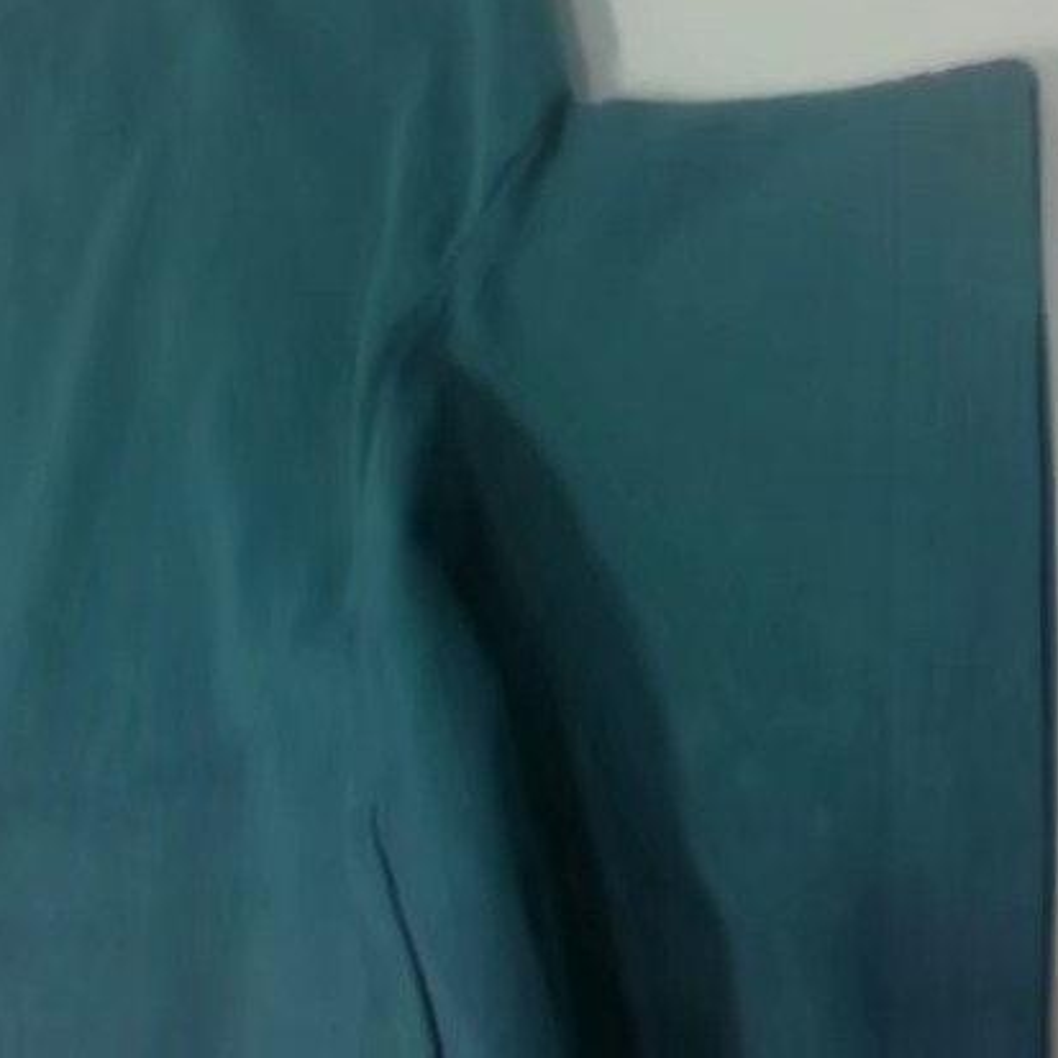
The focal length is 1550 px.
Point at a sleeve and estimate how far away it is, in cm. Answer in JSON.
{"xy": [741, 385], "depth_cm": 24.3}
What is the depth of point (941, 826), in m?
0.21
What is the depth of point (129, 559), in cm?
30.6
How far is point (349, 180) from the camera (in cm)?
30.1
